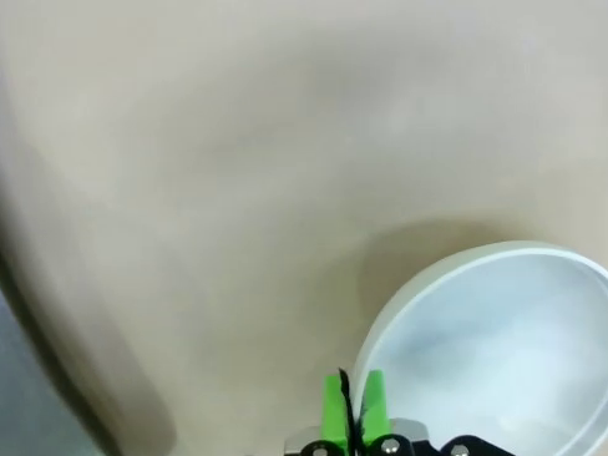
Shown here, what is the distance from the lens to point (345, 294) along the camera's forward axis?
0.160 meters

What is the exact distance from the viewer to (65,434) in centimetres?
16.4

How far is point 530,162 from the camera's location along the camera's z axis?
0.155 meters

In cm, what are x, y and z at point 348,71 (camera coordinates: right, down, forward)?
(1.4, -4.9, 13.6)

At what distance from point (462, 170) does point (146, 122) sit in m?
0.108

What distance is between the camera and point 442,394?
0.512 feet

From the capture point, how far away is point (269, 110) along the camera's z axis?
137mm

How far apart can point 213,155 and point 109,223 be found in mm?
42

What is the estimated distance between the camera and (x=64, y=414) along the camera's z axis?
0.526 feet

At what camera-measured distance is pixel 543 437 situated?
0.150 m

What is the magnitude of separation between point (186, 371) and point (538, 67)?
17.3 cm

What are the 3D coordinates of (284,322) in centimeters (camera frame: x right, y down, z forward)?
(-0.7, 3.4, 16.1)

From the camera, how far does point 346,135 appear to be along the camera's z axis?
14.3cm

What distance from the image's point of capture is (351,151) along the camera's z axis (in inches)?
5.70

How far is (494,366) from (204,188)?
122 millimetres

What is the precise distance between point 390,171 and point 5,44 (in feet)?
0.450

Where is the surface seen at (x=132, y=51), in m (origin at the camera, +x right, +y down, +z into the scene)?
(-0.053, -0.054, 0.126)
